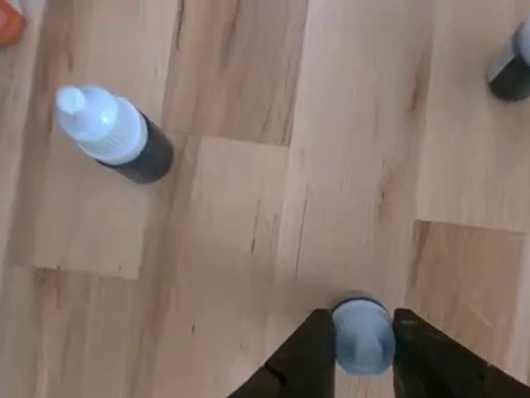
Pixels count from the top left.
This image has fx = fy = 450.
What's the minimum gripper opening that fits around the small dropper bottle at (118,137)? Answer in cm. Reply in plain English.

For the small dropper bottle at (118,137), the width is 1.7 cm.

What depth does the camera see the small dropper bottle at (118,137) at? Answer in cm. Reply in plain English.

The picture puts the small dropper bottle at (118,137) at a depth of 11.2 cm.

